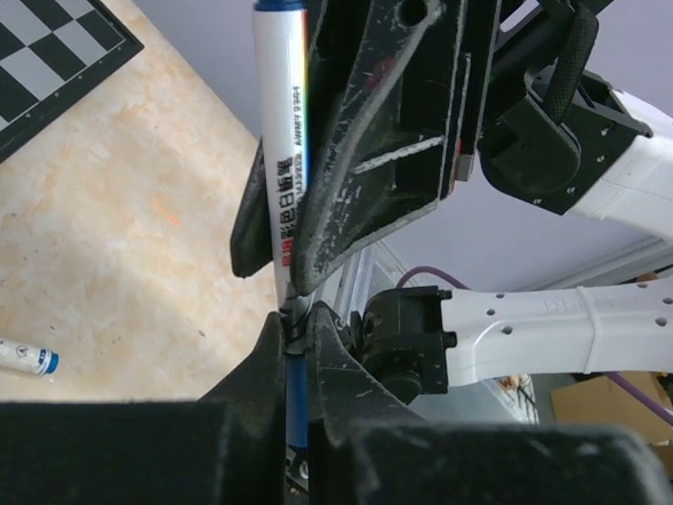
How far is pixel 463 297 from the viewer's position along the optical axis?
0.403 meters

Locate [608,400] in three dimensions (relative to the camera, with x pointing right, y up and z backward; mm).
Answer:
(1776, -973, -3336)

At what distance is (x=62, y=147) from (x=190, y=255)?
0.438 ft

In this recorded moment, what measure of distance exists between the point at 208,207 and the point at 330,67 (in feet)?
1.191

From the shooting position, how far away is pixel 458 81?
16.0 cm

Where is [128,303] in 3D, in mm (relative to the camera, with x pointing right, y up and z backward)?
(-156, -38, -359)

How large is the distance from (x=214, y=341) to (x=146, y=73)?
28.5 centimetres

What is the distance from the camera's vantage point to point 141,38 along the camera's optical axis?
0.507m

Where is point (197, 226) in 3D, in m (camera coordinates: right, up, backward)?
(-0.131, 0.024, -0.455)

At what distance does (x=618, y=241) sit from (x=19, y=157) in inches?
27.46

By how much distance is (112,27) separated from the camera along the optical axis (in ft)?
1.467

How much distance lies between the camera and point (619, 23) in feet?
1.748

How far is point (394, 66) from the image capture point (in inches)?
5.15

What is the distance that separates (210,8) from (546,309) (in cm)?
49.5

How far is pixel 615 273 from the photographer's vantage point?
0.678m

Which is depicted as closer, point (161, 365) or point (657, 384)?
point (161, 365)

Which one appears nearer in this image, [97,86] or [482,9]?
[482,9]

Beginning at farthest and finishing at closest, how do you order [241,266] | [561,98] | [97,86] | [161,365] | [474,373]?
[97,86]
[474,373]
[161,365]
[561,98]
[241,266]

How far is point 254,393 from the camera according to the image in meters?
0.085

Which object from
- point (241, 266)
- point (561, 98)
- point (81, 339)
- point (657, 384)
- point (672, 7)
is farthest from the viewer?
point (657, 384)

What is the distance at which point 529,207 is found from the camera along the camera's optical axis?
26.71 inches

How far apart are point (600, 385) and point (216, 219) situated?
360.9cm

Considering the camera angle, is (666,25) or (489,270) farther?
(489,270)
